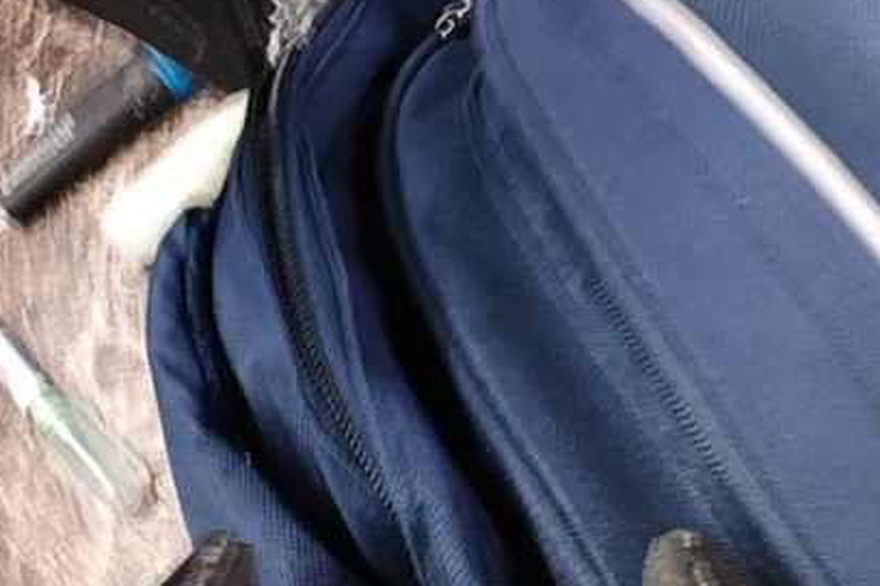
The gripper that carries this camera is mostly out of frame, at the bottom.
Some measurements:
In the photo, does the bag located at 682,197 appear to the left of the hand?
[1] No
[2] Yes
1
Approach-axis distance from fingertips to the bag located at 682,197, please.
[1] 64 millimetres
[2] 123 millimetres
1
